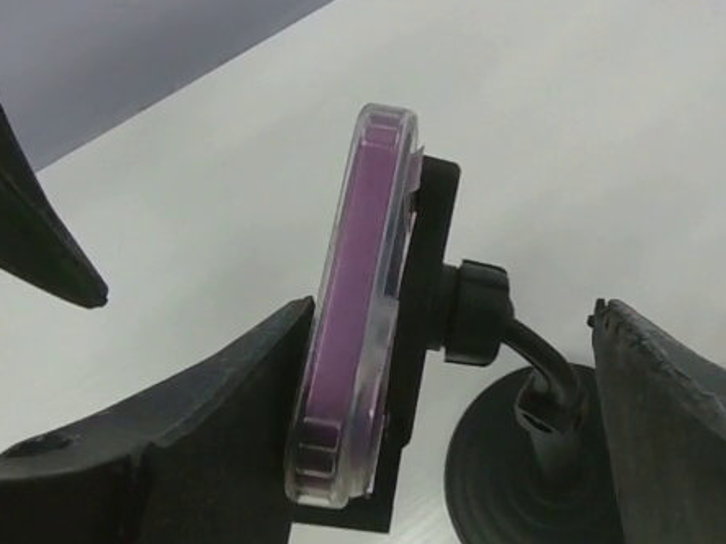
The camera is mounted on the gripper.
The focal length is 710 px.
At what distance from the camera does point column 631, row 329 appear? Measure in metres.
0.12 meters
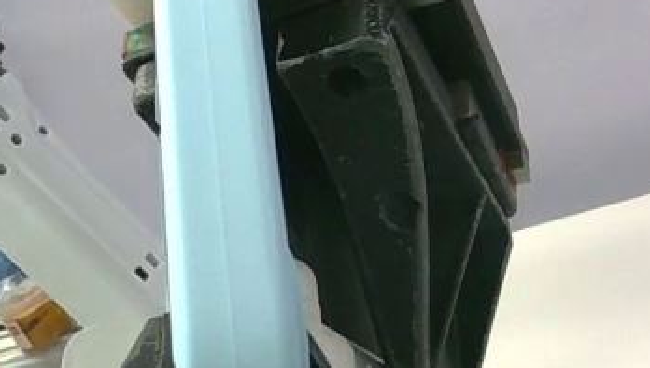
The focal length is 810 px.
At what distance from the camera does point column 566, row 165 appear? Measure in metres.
0.71 meters
